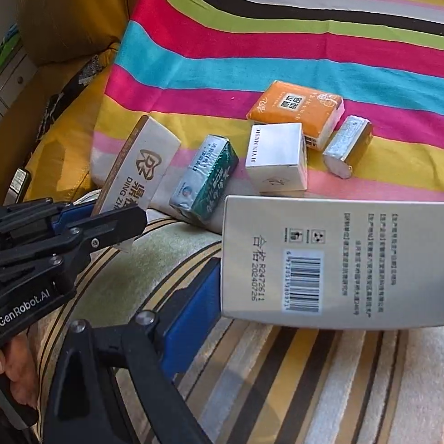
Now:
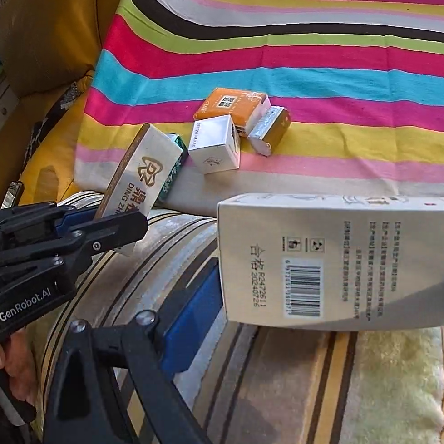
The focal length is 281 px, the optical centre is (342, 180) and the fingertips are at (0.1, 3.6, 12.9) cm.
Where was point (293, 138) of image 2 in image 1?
[374, 158]
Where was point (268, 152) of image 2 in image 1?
[346, 175]
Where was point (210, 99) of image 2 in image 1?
[269, 95]
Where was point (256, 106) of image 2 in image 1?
[330, 113]
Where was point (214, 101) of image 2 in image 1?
[275, 99]
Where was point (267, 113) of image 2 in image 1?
[347, 125]
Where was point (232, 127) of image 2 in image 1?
[302, 139]
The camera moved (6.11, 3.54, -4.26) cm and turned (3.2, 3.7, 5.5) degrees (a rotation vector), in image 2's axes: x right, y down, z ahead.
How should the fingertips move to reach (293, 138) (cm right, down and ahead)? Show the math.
Same point in image 1: (374, 158)
Lens distortion: small
Without the rotation = (374, 158) rotated by (-3.2, -3.7, -5.5) degrees = (354, 172)
Disparity in x = 354 - 293 = 61 px
Pixels from centre = 354 - 342 = 12 px
Depth = (focal length · move right - pixels from centre · move ahead) / disparity = (281 · 6.11 - 12 · (-4.26)) / 61 = (1716.91 - (-51.12)) / 61 = 1768.03 / 61 = 29.0 cm
Right of the camera = (x - centre x) · depth / focal length = (293 - 342) · 29.0 / 281 = -5.1 cm
Down from the camera = (y - centre y) · depth / focal length = (138 - 180) · 29.0 / 281 = -4.3 cm
Offset = (right, down, depth) - fingertips = (-5.1, -4.3, 29.0) - (0.1, 3.6, 12.9) = (-5.2, -7.9, 16.1) cm
Between the fingers? no
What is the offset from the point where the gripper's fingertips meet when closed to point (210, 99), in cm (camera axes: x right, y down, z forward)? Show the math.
Same point in image 1: (269, 95)
Lens distortion: too large to triangulate
Estimated depth ≈ 28.5 cm
Right of the camera ≈ -15.0 cm
Down from the camera ≈ -9.2 cm
Offset = (right, down, depth) - fingertips = (-15.0, -9.2, 28.5) - (0.1, 3.6, 12.9) = (-15.1, -12.8, 15.6) cm
Between the fingers? no
